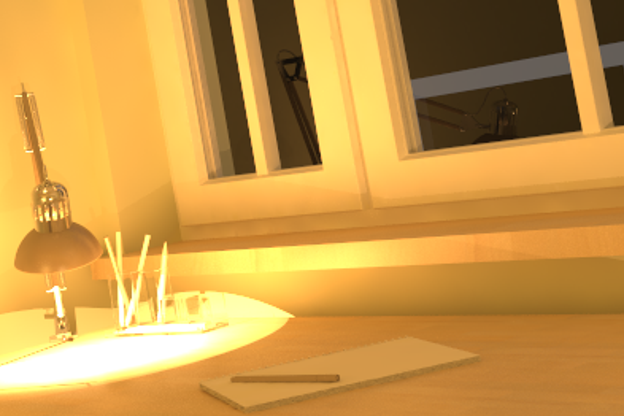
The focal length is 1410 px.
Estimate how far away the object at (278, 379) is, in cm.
173.3
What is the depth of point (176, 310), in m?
2.399
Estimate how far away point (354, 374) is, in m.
1.756
